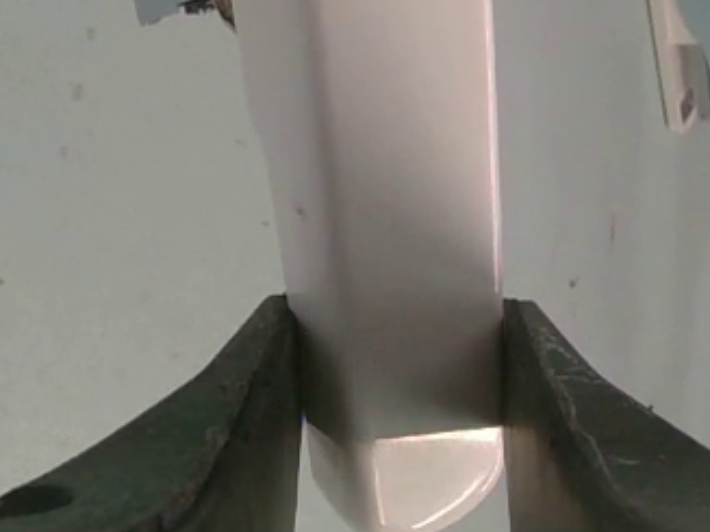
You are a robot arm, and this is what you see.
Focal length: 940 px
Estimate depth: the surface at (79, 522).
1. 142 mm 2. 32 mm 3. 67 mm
3.
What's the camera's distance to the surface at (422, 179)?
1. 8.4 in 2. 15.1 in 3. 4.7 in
3.
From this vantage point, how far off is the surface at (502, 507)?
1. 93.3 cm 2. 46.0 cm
2.
